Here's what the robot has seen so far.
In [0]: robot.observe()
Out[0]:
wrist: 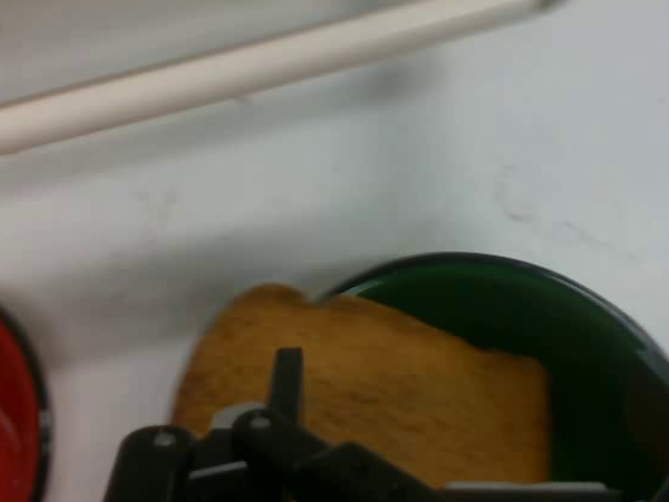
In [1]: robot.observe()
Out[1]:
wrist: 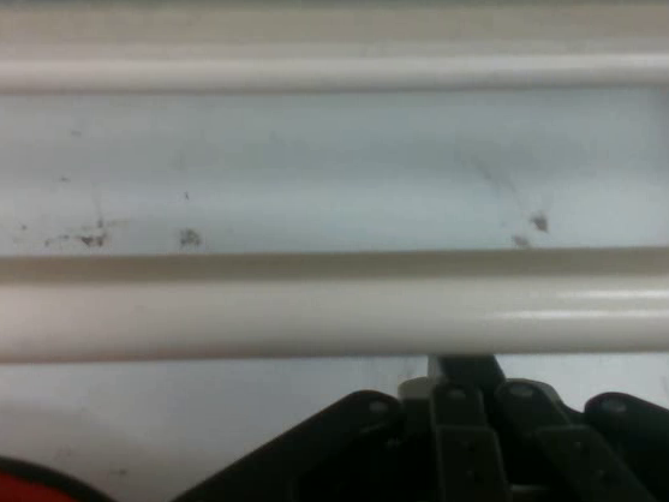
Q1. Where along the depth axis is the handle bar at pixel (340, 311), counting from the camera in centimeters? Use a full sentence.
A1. The estimated depth of the handle bar at pixel (340, 311) from the camera is 13.6 cm.

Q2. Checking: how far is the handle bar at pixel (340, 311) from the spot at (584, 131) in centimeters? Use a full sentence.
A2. The actual distance between the handle bar at pixel (340, 311) and the spot at (584, 131) is close to 17.1 cm.

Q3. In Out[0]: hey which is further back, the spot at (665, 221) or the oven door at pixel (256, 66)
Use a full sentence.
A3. As for the spot at (665, 221) and the oven door at pixel (256, 66), the farther away is the spot at (665, 221).

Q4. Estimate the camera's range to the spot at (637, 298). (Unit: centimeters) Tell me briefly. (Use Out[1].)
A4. The scene depth at the spot at (637, 298) is 13.5 cm.

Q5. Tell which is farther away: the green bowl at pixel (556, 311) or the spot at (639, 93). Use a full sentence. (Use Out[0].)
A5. Depth comparison of the green bowl at pixel (556, 311) and the spot at (639, 93): the farther is the spot at (639, 93).

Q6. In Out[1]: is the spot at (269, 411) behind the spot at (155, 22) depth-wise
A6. yes

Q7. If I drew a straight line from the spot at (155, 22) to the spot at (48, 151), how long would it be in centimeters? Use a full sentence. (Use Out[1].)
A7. In the real scene, the spot at (155, 22) and the spot at (48, 151) are separated by 16.6 cm, point to point.

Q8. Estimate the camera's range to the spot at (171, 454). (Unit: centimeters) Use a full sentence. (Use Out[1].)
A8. The estimated depth of the spot at (171, 454) from the camera is 23.1 cm.

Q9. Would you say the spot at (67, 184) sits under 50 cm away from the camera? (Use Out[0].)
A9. yes

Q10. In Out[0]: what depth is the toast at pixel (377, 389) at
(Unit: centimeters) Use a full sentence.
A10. The distance between the lens and the toast at pixel (377, 389) is 23.7 cm.

